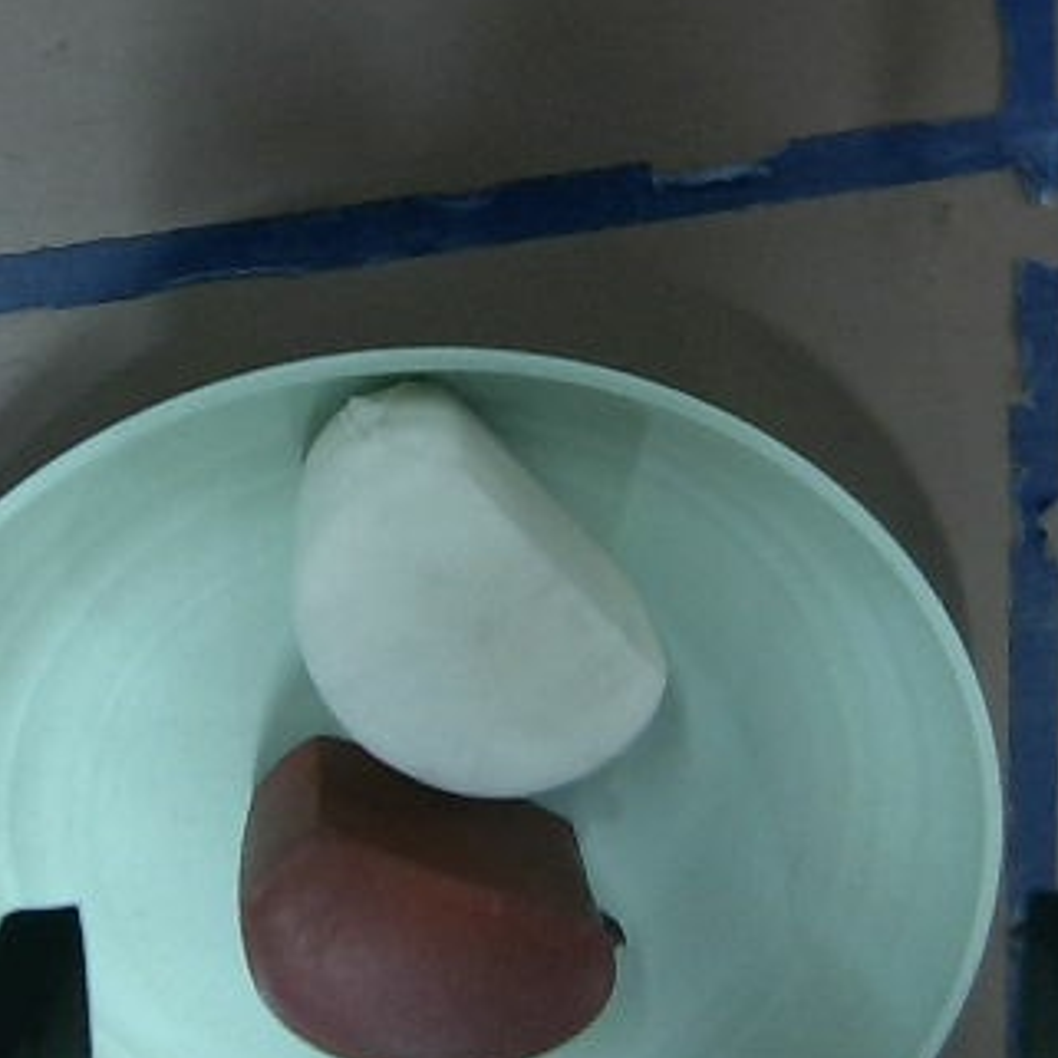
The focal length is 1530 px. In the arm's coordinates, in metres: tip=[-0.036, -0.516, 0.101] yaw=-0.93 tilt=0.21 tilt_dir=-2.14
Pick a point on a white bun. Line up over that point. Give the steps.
White bun: at (469, 641)
Going straight down, the gripper lands at: (477, 657)
Error right in the picture ≈ 0.000 m
Error up in the picture ≈ 0.003 m
Picture right, in the arm's axes = (cos(yaw), sin(yaw)) = (cos(-0.93), sin(-0.93)) = (0.598, -0.802)
Picture up, in the arm's axes = (-sin(yaw), cos(yaw)) = (0.802, 0.598)
Move = error right × picture right + error up × picture up = 0.000 × (0.598, -0.802) + 0.003 × (0.802, 0.598) = (0.002, 0.002) m
Target = tip + move = (-0.036, -0.516) + (0.002, 0.002) = (-0.034, -0.514) m
Length of the move = √(0.002² + 0.002²) = 0.003 m
Lined up already (within 0.02 m)? 0.003 < 0.02, so yes
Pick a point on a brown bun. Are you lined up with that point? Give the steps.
Brown bun: at (423, 901)
Going straight down, the gripper lands at: (477, 657)
Error right in the picture ≈ -0.008 m
Error up in the picture ≈ -0.044 m
Picture right, in the arm's axes = (cos(yaw), sin(yaw)) = (cos(-0.93), sin(-0.93)) = (0.598, -0.802)
Picture up, in the arm's axes = (-sin(yaw), cos(yaw)) = (0.802, 0.598)
Move = error right × picture right + error up × picture up = -0.008 × (0.598, -0.802) + (-0.044) × (0.802, 0.598) = (-0.040, -0.020) m
Target = tip + move = (-0.036, -0.516) + (-0.040, -0.020) = (-0.076, -0.536) m
Length of the move = √((-0.040)² + (-0.020)²) = 0.045 m
Lined up (within 0.02 m)? 0.045 ≥ 0.02, so no
